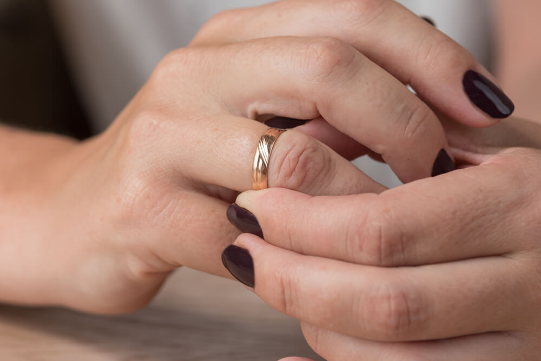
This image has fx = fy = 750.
What's the as-the-crow-flies distance from the spot at pixel (457, 298) to the gold ring seen at (263, 158) in mm? A rough figure will do. Tell me briefly.
Just about 67 millimetres.
What is the depth value of the spot at pixel (522, 257) in mm? A rough figure will do. Tell me briefly.
The camera is 208 millimetres from the spot at pixel (522, 257).
Which is the far one, the spot at pixel (372, 31) or the spot at pixel (457, 298)? Tell me briefly.
The spot at pixel (372, 31), it's more distant.
